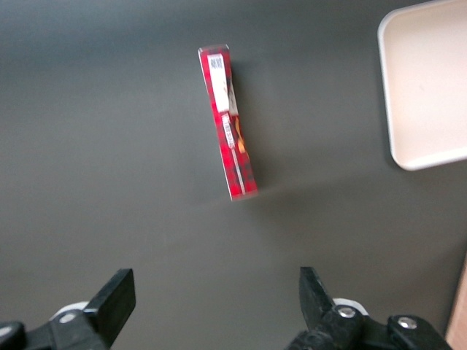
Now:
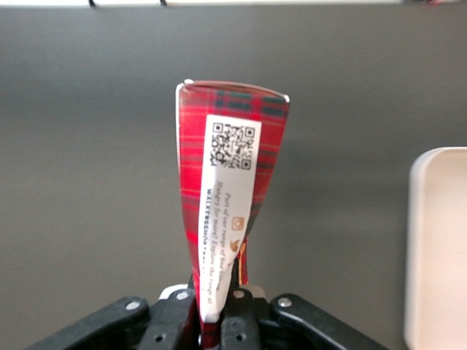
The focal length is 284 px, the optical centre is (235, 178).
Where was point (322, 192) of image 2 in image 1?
[318, 63]
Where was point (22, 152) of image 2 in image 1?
[99, 83]
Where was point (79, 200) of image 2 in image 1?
[148, 108]
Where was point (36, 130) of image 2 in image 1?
[105, 64]
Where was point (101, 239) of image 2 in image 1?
[171, 133]
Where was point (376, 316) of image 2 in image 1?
[369, 143]
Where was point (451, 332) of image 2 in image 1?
[420, 141]
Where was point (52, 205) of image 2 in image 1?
[130, 117]
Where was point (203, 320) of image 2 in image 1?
moved
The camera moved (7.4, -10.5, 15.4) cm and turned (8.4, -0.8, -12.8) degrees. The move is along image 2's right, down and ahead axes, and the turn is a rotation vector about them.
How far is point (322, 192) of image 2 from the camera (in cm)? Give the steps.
Match in image 1: (318, 63)
Lens distortion: small
Corrected for the turn = (318, 63) rotated by (-8.4, 0.8, 12.8) degrees = (337, 129)
Shift in y = 129 - 192 = -63 px
Pixels from centre = 129 - 178 = -49 px
Depth = (focal length * move down - pixels from centre * move ahead) / shift = (284 * (-10.5) - (-49) * 15.4) / (-63) = (-2982 - (-754.6)) / (-63) = -2227.4 / (-63) = 35.4 cm
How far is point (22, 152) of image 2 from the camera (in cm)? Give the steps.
Match in image 1: (99, 83)
Lens distortion: small
Corrected for the turn = (99, 83) rotated by (-8.4, 0.8, 12.8) degrees = (128, 102)
Shift in x = 128 - 22 = 106 px
Pixels from centre = 128 - 235 = -107 px
Depth = (focal length * move right - pixels from centre * move ahead) / shift = (284 * 7.4 - (-107) * 15.4) / 106 = (2101.6 - (-1647.8)) / 106 = 3749.4 / 106 = 35.4 cm
